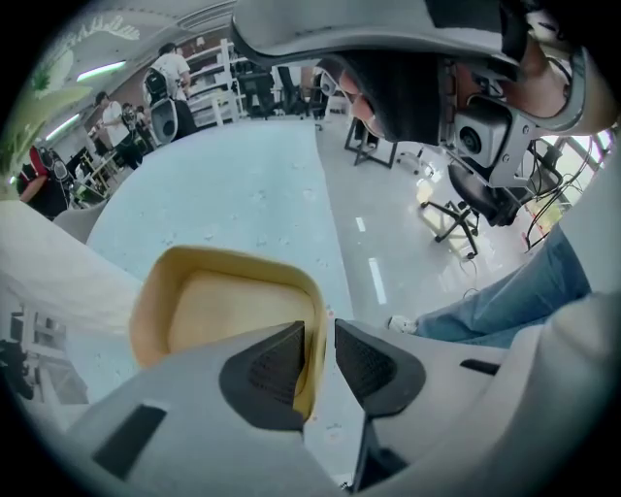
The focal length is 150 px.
### Depth estimate for the point at (295, 114), please.
[1] 167 cm
[2] 37 cm
[3] 18 cm
[4] 79 cm
[1]

### Would you say the point at (366, 191) or the point at (372, 290) is farther from the camera?
[1] the point at (366, 191)
[2] the point at (372, 290)
[1]

### What's the distance between the point at (408, 316) and the point at (295, 114)?
[1] 149 cm
[2] 265 cm
[2]

### How far into the scene is the point at (414, 300), counting from the camera?
[1] 55 cm
[2] 27 cm
[3] 77 cm
[4] 39 cm
[3]

### Tell me the distance from the viewpoint to the point at (408, 316).
[1] 342 cm
[2] 73 cm
[3] 158 cm
[4] 741 cm
[2]

